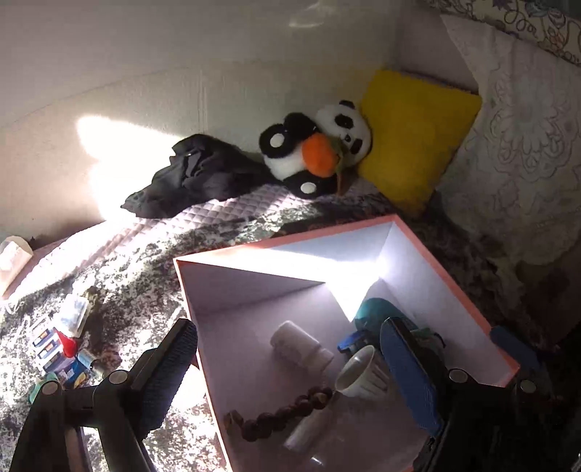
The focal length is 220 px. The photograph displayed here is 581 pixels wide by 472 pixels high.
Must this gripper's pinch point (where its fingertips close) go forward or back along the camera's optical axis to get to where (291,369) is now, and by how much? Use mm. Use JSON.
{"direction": "forward", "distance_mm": 194}

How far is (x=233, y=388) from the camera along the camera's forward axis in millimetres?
298

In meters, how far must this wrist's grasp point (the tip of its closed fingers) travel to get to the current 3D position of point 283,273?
0.236

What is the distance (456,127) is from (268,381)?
70.3 cm

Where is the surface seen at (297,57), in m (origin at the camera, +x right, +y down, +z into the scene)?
(0.022, -0.494, 0.557)

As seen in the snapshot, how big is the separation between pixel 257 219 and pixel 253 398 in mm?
367

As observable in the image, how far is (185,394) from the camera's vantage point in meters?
0.280

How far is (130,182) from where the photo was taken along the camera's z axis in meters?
0.548

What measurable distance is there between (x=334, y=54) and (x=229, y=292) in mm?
694

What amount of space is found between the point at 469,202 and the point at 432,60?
1.455 feet

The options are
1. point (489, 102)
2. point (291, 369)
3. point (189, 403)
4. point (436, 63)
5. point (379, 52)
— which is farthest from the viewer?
point (379, 52)

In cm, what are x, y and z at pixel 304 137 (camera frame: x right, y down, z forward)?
(3.6, -24.2, 55.5)

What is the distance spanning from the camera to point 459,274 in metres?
0.501

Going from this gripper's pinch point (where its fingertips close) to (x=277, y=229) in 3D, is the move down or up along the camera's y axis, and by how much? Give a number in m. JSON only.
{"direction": "up", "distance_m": 0.063}

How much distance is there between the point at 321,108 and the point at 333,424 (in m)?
0.758

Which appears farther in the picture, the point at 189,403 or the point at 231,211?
the point at 231,211

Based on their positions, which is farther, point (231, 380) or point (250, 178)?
point (250, 178)

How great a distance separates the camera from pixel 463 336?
296 millimetres

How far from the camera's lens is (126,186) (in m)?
0.549

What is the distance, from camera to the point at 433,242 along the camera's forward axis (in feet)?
1.896

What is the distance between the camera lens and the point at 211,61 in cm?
46.9

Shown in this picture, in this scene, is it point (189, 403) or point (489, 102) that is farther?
point (489, 102)

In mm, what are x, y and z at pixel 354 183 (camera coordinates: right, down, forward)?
(189, -174, 715)

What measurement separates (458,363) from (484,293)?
251 mm

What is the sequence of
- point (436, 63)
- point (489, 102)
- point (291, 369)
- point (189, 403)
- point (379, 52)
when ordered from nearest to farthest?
point (189, 403)
point (291, 369)
point (489, 102)
point (436, 63)
point (379, 52)

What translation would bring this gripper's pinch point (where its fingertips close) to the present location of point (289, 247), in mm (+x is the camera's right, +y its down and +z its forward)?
(1, -29, 207)

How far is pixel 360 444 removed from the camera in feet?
0.814
